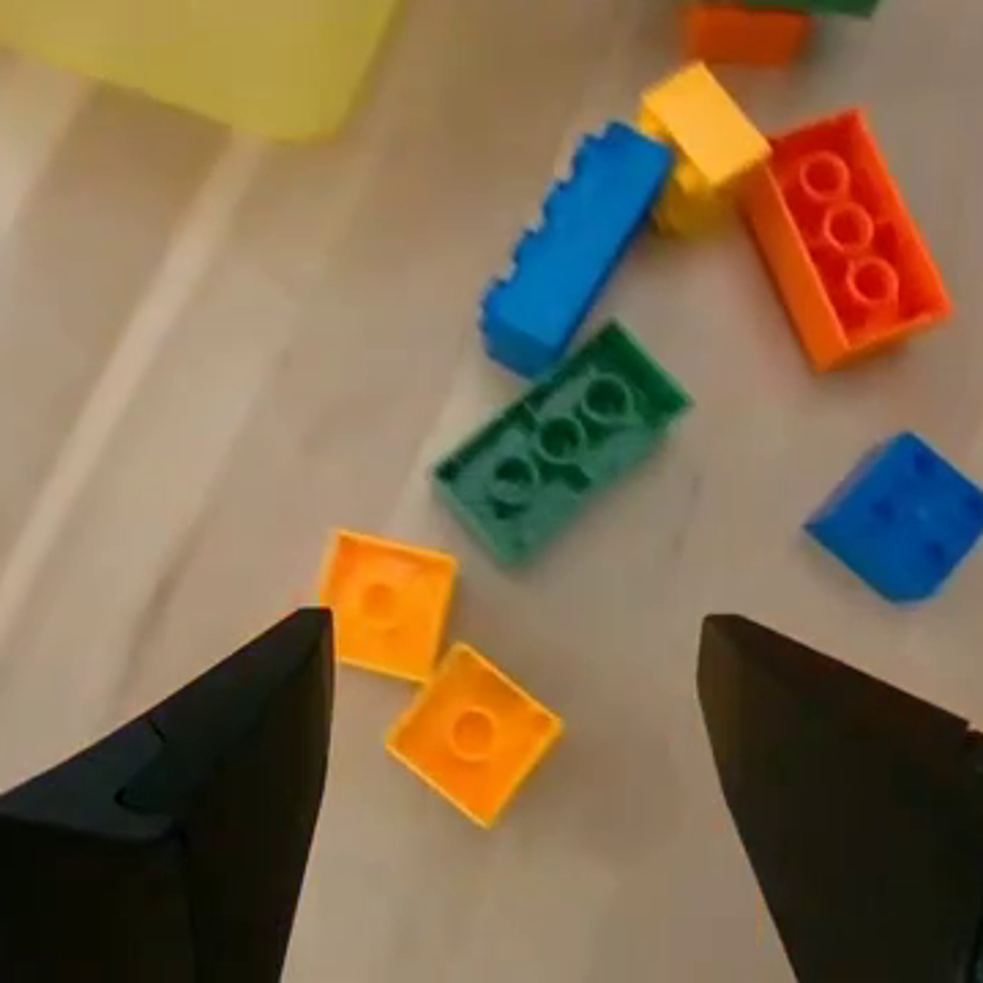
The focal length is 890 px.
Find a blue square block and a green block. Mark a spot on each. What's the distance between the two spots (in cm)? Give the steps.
Blue square block: pixel (899, 514), depth ≈ 22.3 cm
Green block: pixel (566, 435), depth ≈ 23.1 cm
Offset in the image plane ≈ 8.6 cm
Depth offset = 23.1 − 22.3 = 0.8 cm
Distance = √(offset in the image plane² + depth offset²) = √(8.6² + 0.8²) = 8.6 cm
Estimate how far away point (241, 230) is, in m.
0.262
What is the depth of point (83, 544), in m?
0.247
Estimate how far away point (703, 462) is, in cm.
24.6
